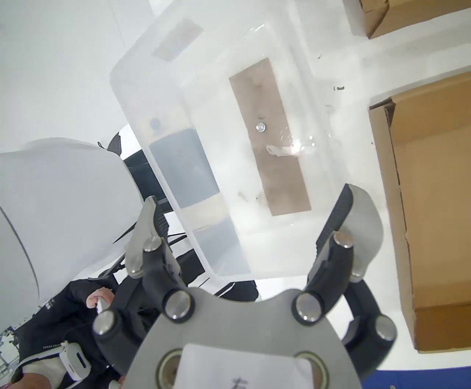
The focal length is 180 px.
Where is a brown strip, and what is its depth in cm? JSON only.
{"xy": [274, 177], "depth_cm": 26.5}
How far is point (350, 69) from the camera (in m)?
0.196
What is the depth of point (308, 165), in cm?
24.4
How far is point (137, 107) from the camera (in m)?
0.205
